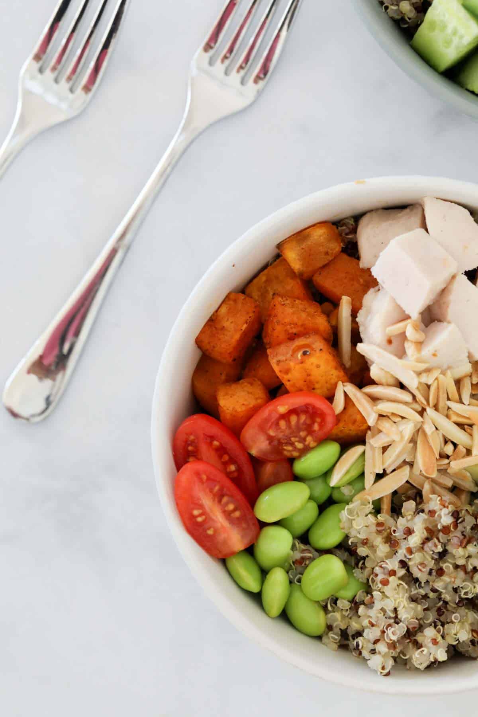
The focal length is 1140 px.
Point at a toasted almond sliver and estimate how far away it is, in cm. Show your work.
Position in the image: (345, 330)
Opposite edges: (344, 296), (345, 368)
Size in pixels = √((345 − 344)² + (368 − 296)²) = 72 px
Physical size ≈ 2.3 cm
Depth = focal length × physical size / size in pixels = 1140 × 2.3 / 72 = 36.4 cm
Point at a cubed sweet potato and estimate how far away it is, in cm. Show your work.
Position in the image: (308, 365)
Opposite edges: (267, 351), (347, 379)
Size in pixels = √((347 − 267)² + (379 − 351)²) = 85 px
Physical size ≈ 2.6 cm
Depth = focal length × physical size / size in pixels = 1140 × 2.6 / 85 = 34.9 cm
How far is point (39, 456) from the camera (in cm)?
41.7
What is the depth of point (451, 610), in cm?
34.8
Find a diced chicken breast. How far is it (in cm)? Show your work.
Position in the image: (414, 270)
Opposite edges: (406, 312), (422, 229)
Size in pixels = √((422 − 406)² + (312 − 229)²) = 85 px
Physical size ≈ 2.6 cm
Depth = focal length × physical size / size in pixels = 1140 × 2.6 / 85 = 34.9 cm
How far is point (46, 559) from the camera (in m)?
0.419
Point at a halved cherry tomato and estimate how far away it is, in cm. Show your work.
Position in the image: (214, 510)
Opposite edges: (183, 466), (241, 549)
Size in pixels = √((241 − 183)² + (549 − 466)²) = 101 px
Physical size ≈ 3.1 cm
Depth = focal length × physical size / size in pixels = 1140 × 3.1 / 101 = 35.0 cm
